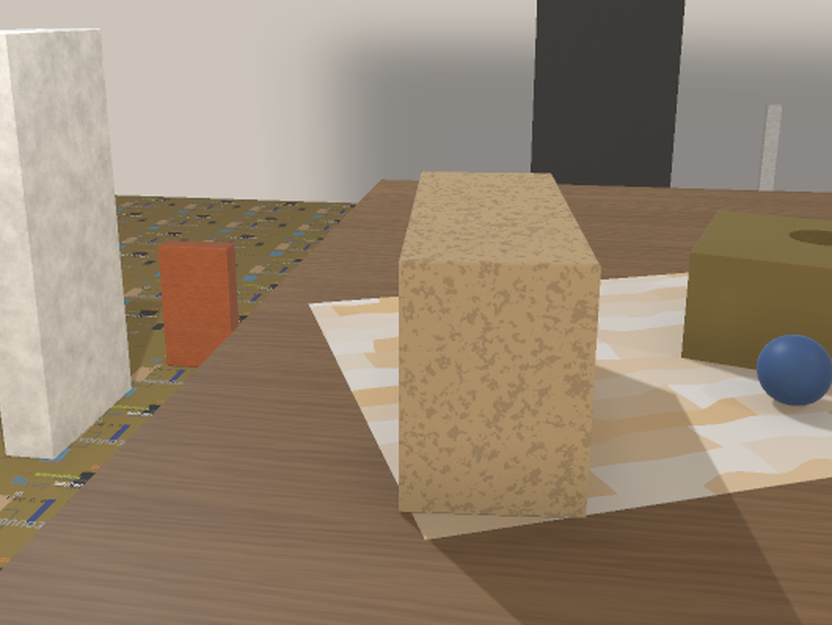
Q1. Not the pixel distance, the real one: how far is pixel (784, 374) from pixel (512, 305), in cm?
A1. 20 cm

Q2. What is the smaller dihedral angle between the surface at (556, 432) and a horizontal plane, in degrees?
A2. 90 deg

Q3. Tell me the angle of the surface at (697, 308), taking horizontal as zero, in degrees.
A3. 90 deg

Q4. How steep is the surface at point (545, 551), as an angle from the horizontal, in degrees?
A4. 0 deg

